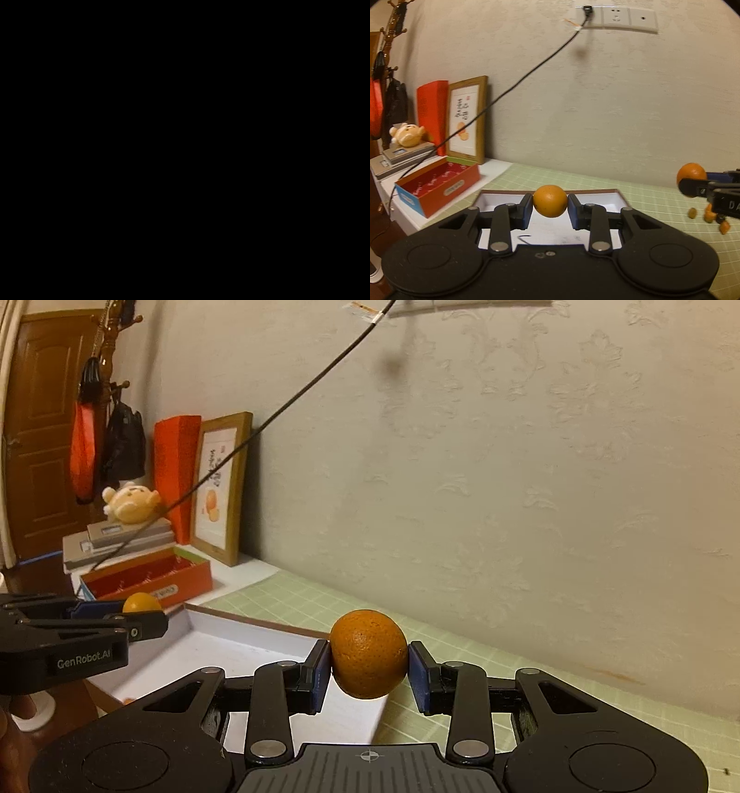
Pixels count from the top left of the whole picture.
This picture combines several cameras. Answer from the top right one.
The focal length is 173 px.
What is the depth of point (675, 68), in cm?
36.6
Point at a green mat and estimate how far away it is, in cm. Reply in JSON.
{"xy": [636, 186], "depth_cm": 47.7}
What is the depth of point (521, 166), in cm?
61.3
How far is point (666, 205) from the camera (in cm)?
37.7
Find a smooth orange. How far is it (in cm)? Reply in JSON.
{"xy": [550, 201], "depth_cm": 14.4}
